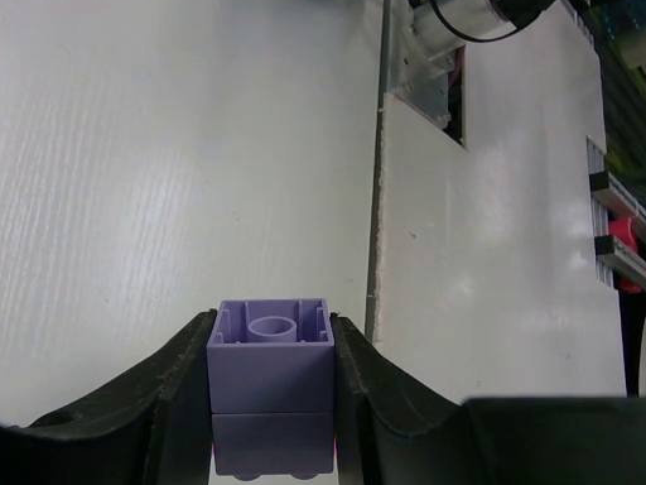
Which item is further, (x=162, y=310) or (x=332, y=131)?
(x=332, y=131)

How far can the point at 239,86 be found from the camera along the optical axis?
1.075 ft

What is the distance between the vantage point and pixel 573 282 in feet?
2.250

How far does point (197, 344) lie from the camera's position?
4.55 inches

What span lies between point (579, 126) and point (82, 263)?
2.678ft

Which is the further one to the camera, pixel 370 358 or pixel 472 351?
pixel 472 351

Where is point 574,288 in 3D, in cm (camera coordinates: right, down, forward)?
(34.2, 6.3, 68.6)

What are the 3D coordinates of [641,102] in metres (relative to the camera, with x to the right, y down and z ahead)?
(3.057, -1.336, 4.948)

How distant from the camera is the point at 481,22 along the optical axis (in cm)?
44.8

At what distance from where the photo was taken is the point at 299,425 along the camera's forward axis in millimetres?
127

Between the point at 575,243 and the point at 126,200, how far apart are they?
25.79 inches

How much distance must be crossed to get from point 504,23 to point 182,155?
12.45 inches

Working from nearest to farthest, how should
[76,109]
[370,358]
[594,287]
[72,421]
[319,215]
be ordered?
[72,421] → [370,358] → [76,109] → [319,215] → [594,287]

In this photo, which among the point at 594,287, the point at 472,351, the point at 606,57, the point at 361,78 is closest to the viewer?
the point at 361,78

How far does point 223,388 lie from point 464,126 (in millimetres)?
477

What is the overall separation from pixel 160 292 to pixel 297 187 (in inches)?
5.06

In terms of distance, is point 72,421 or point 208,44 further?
point 208,44

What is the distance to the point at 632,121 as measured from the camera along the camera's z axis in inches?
181.77

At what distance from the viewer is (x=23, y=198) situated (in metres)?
0.222

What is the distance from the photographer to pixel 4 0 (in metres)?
0.232

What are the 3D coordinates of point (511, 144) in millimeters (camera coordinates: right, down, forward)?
(228, -118, 615)

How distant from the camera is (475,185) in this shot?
1.728 ft

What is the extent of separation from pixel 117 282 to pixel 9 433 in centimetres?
22.1
